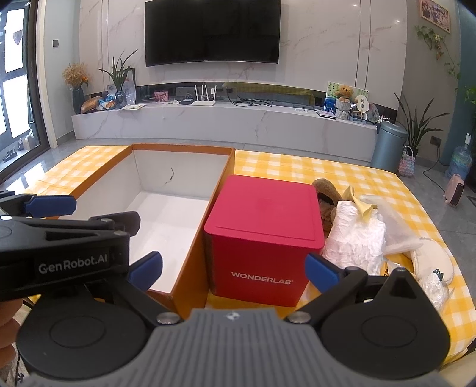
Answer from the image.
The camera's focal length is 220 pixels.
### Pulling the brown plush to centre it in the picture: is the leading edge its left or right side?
Left.

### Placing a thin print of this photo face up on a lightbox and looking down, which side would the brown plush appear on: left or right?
Right.

